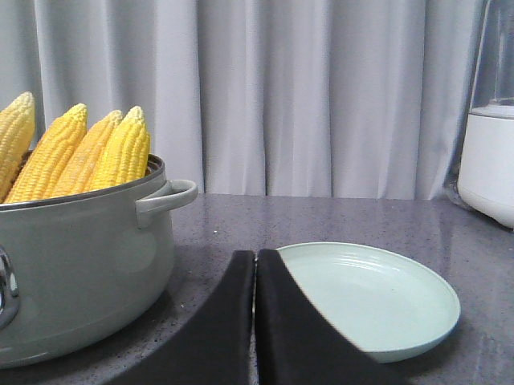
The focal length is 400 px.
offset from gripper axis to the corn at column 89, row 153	left 17 cm / down 5 cm
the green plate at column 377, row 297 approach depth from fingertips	22 cm
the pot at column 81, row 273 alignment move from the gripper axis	left 13 cm / down 10 cm
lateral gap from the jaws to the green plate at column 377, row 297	right 11 cm
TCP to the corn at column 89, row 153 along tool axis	29 cm
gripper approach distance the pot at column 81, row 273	14 cm
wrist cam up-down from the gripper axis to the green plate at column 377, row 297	down 18 cm
